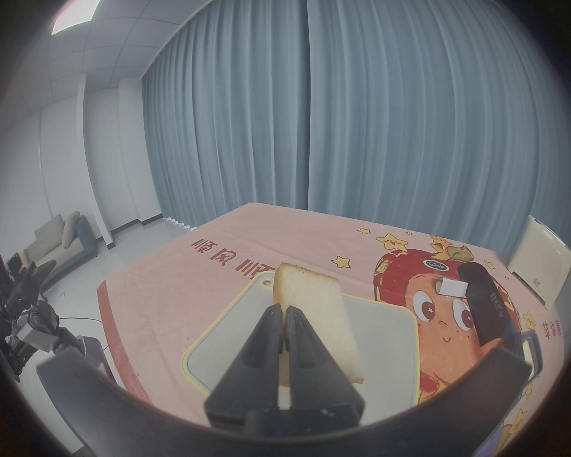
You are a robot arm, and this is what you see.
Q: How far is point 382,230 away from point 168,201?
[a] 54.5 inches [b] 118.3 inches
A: b
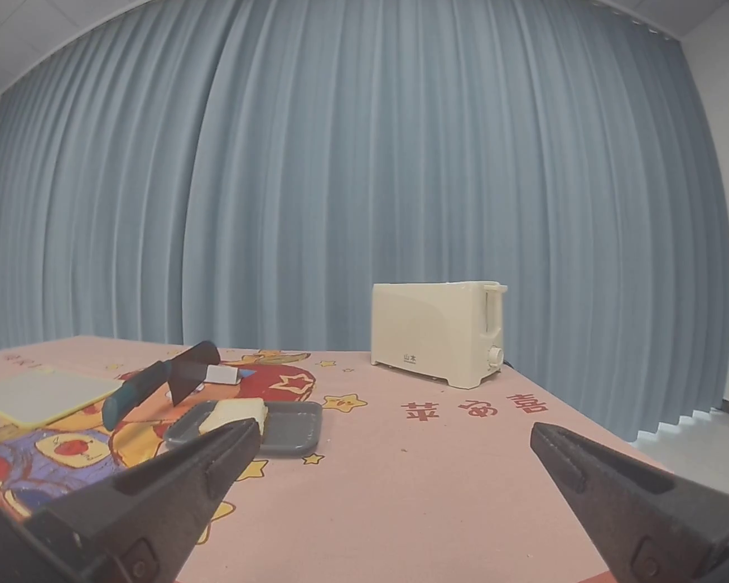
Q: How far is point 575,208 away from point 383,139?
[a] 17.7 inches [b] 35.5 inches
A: b
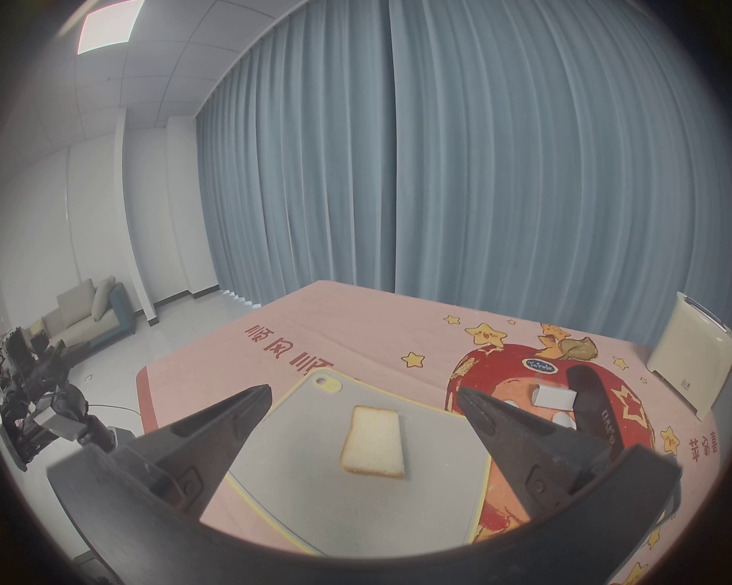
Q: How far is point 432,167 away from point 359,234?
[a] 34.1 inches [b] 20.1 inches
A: b
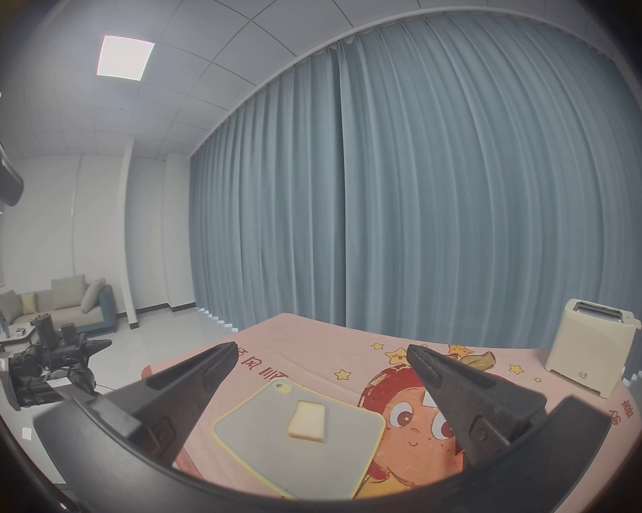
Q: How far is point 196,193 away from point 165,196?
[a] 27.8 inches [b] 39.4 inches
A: a
